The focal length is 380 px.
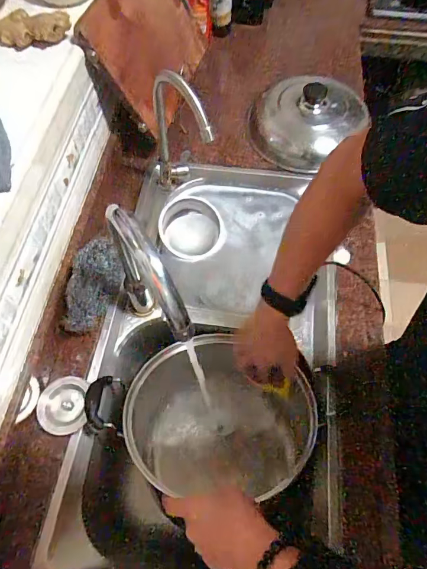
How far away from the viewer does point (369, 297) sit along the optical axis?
655 mm

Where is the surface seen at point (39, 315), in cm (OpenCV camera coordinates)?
(-26.3, 4.6, 57.8)

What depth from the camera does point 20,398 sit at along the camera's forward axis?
0.556 meters

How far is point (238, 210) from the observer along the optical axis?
0.796m

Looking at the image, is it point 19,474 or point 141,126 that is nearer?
point 19,474

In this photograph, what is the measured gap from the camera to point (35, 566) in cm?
48.8

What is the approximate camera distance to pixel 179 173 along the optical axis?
77.6 cm

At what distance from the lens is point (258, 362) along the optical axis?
2.210ft

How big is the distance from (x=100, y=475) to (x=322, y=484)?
1.109 ft

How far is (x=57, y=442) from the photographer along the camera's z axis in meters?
0.579

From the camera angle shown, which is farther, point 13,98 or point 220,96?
point 220,96

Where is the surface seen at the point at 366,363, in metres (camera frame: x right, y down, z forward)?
(0.253, 0.130, 0.630)

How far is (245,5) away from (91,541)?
1.276 meters

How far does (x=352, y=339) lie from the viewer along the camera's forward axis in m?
0.643

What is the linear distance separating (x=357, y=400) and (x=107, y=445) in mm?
406

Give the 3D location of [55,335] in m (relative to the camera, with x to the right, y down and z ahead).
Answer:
(-0.247, 0.079, 0.598)

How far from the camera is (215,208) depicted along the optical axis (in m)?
0.773

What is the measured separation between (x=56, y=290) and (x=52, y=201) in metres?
0.137

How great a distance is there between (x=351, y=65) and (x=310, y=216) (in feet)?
2.579

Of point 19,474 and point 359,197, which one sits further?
point 19,474

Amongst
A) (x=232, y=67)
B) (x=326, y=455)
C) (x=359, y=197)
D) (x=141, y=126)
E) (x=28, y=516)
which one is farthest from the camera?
(x=232, y=67)

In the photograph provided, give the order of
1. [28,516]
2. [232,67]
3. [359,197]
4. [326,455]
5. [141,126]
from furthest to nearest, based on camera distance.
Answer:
[232,67] → [141,126] → [326,455] → [28,516] → [359,197]

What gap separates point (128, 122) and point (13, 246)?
0.364 m
